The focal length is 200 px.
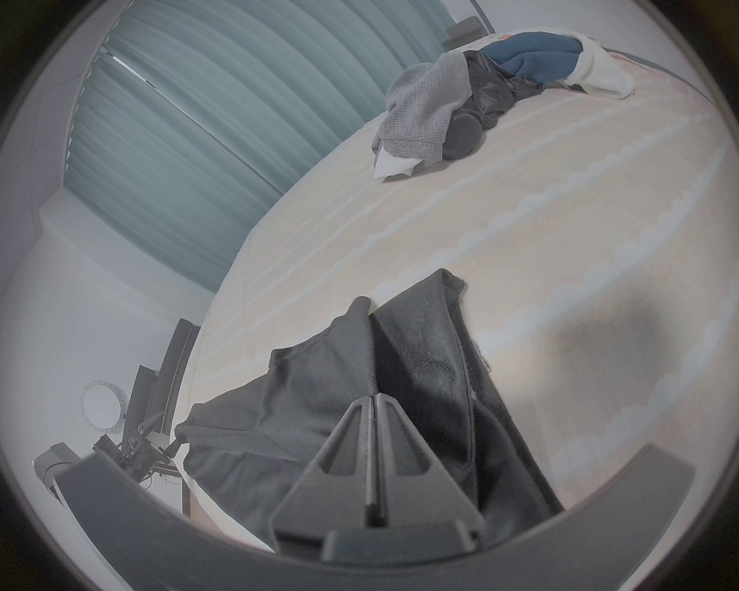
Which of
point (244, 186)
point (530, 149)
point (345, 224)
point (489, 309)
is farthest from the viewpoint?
point (244, 186)

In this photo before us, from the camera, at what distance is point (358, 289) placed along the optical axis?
20.0 centimetres

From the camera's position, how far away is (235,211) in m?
1.39

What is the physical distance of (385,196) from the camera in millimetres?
262

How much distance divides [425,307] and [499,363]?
0.178 feet

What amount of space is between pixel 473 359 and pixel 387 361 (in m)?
0.05

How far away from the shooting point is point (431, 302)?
11.7 cm

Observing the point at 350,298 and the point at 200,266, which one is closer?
the point at 350,298

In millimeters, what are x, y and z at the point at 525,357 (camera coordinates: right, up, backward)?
(84, -33, -88)

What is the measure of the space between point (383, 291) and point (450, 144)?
0.645 ft

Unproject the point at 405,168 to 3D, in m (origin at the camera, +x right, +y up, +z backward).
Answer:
(0.047, 0.167, -0.232)

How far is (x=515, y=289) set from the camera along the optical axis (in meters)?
0.11

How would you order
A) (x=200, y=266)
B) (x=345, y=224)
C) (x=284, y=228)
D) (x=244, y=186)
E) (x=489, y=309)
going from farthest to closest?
(x=200, y=266) → (x=244, y=186) → (x=284, y=228) → (x=345, y=224) → (x=489, y=309)

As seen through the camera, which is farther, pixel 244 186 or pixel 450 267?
pixel 244 186

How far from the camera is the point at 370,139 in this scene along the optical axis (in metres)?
0.53

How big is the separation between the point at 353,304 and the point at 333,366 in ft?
0.19

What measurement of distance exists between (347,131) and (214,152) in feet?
3.19

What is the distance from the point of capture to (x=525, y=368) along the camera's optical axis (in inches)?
3.38

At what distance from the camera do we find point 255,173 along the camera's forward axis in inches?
46.95

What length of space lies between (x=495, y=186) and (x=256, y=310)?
0.42 meters

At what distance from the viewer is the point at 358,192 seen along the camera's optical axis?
0.33 m

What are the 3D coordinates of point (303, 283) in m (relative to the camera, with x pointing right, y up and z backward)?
(-0.096, 0.018, -0.284)
